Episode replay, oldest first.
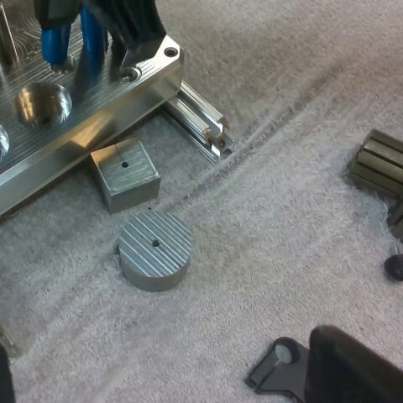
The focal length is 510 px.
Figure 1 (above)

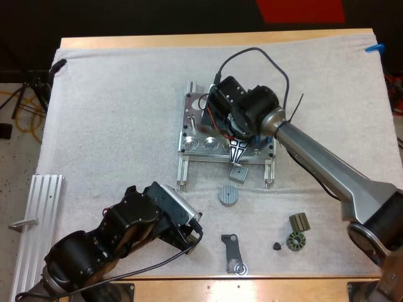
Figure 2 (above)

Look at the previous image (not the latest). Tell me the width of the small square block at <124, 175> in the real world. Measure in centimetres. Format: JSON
{"estimate_cm": 4.2}
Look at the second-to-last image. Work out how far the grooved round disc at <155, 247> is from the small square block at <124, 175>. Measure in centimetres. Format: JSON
{"estimate_cm": 5.9}
